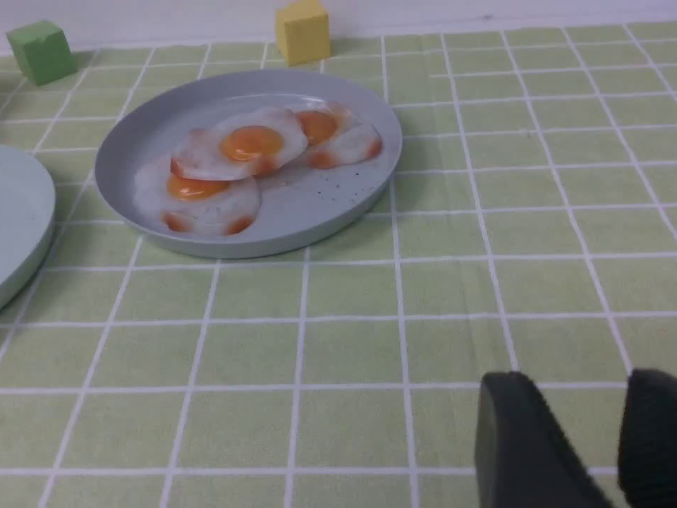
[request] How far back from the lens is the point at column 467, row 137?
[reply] About 41.8 centimetres.
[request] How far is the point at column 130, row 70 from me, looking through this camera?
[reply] About 51.7 centimetres.
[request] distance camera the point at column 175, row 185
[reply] About 38.0 centimetres.
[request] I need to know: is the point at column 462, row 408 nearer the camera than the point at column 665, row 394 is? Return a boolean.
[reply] False
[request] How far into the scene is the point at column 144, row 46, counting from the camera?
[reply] About 54.7 centimetres.
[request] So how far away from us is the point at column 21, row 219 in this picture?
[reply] About 37.6 centimetres.
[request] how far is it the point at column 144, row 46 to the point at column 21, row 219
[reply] About 23.3 centimetres.
